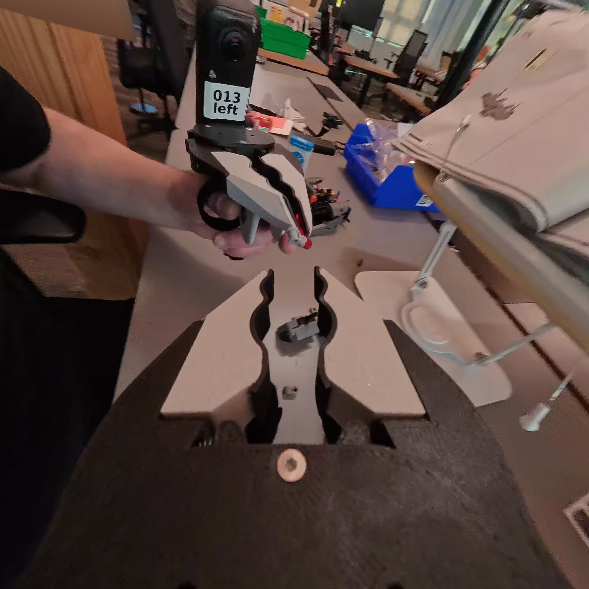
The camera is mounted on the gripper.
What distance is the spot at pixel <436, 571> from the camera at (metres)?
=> 0.038 m
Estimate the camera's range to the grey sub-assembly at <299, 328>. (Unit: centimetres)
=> 28.4 cm
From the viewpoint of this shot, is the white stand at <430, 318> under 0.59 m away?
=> yes
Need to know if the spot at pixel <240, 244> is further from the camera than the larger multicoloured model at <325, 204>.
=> no
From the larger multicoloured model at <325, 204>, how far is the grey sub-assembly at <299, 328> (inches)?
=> 11.0 in
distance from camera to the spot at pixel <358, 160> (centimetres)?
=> 59.2 cm
